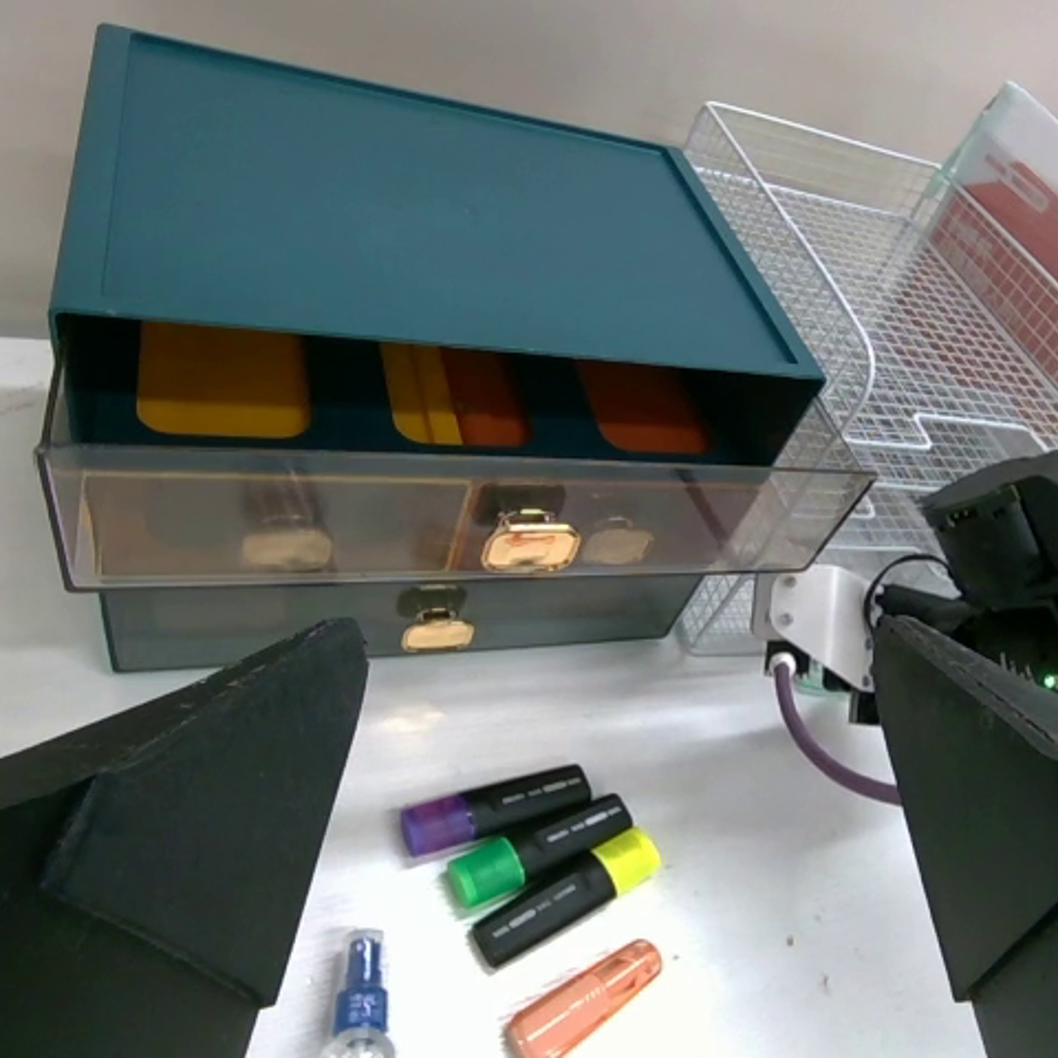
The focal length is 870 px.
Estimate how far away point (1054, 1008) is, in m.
0.085
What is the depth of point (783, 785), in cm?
54.5
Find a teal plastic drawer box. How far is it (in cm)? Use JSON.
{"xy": [386, 336], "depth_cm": 33.6}
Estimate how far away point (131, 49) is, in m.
0.411
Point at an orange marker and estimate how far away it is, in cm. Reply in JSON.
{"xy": [611, 975], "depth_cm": 42.2}
